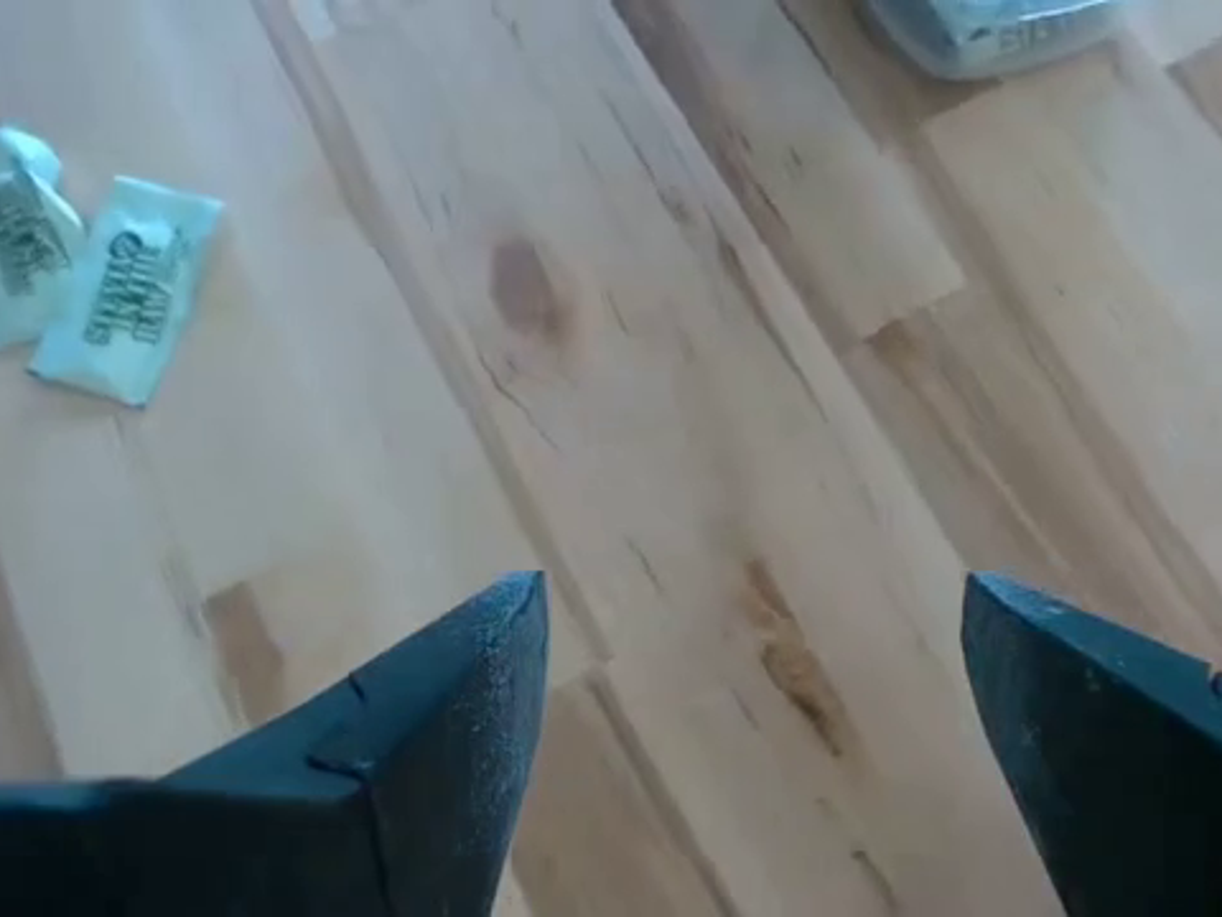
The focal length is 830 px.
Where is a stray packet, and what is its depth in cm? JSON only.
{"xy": [110, 340], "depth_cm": 23.3}
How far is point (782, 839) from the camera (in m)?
0.198
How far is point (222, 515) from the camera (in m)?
0.221
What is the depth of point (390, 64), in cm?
25.3
